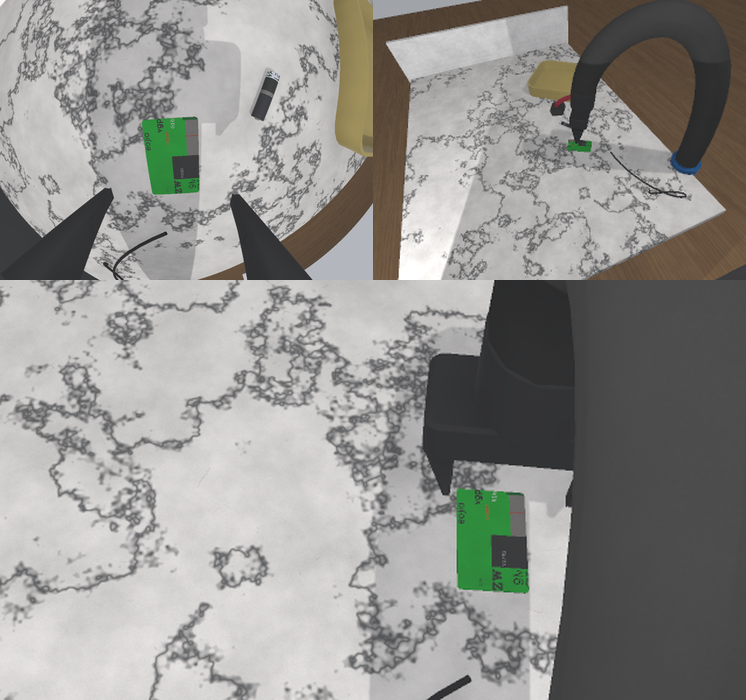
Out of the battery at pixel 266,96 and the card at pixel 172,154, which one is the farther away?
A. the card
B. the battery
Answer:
A.
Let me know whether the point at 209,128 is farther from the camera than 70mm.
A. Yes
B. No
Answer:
A.
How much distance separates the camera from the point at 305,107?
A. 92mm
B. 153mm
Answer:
B.
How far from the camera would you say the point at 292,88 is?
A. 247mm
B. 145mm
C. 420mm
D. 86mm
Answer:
B.
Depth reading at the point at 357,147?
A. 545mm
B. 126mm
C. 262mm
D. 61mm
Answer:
B.
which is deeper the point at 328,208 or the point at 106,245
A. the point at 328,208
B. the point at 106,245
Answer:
A.
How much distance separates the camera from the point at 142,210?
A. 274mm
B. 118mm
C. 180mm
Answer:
C.
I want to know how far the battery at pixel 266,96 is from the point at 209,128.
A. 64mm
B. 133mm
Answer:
A.
